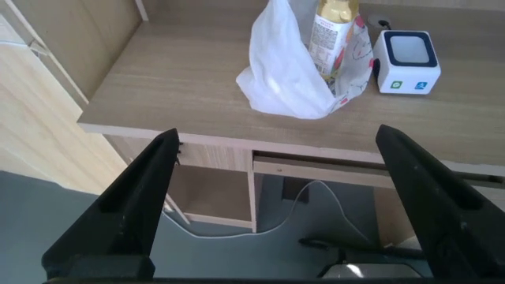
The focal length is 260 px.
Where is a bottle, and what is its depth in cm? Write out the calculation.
Pixel: (330, 46)
Endpoints: (312, 33), (347, 42)
Size in pixels = sqrt((347 - 312)**2 + (42 - 33)**2) = 36 px
Physical size ~ 6.2 cm
Depth = focal length * physical size / size in pixels = 260 * 6.2 / 36 = 44.8 cm
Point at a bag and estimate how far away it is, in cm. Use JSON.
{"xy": [282, 85], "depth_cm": 41.1}
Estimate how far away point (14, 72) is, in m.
0.468
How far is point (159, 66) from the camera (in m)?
0.535
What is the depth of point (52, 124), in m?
0.607
